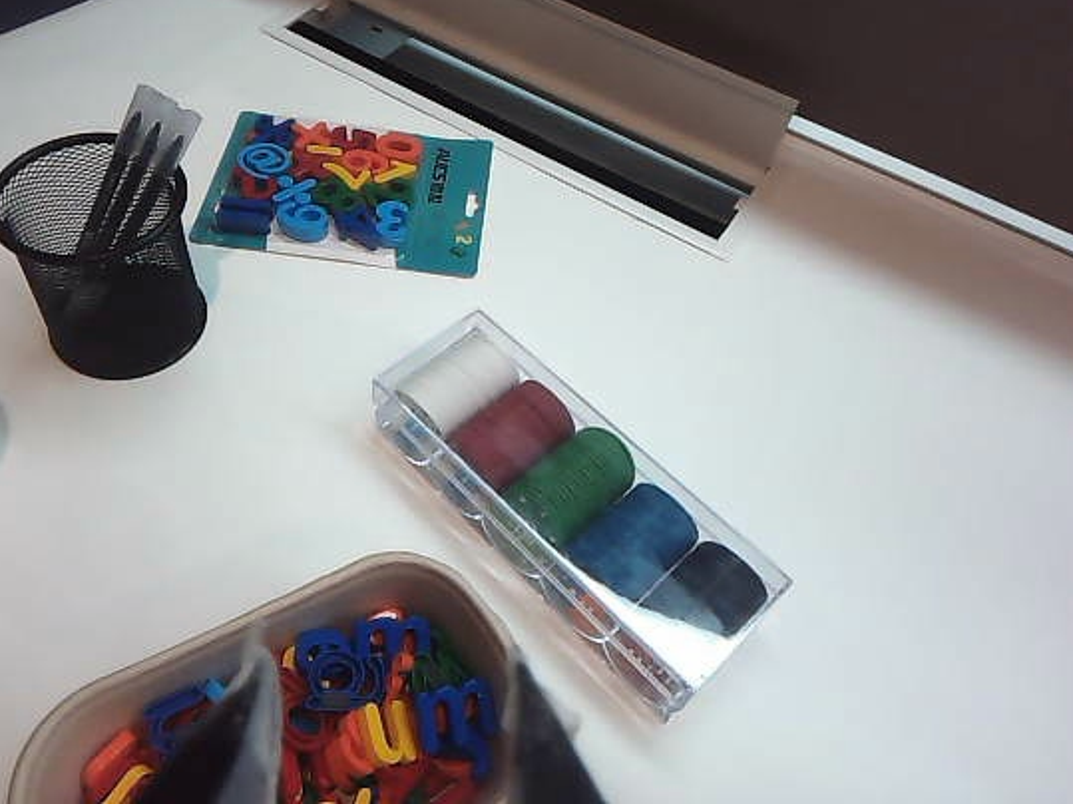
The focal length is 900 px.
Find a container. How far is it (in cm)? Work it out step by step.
Position in the image: (104, 263)
Edge pixels: (56, 139), (169, 365)
Apparent size = sqrt((169 - 56)**2 + (365 - 139)**2) = 253 px
Actual size ~ 12.9 cm
Distance from the camera = focal length * actual size / apparent size = 900 * 12.9 / 253 = 45.9 cm
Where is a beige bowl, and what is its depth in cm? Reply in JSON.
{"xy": [64, 737], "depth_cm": 33.7}
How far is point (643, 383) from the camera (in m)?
0.52
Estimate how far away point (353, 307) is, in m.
0.54
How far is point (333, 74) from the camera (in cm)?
67.6
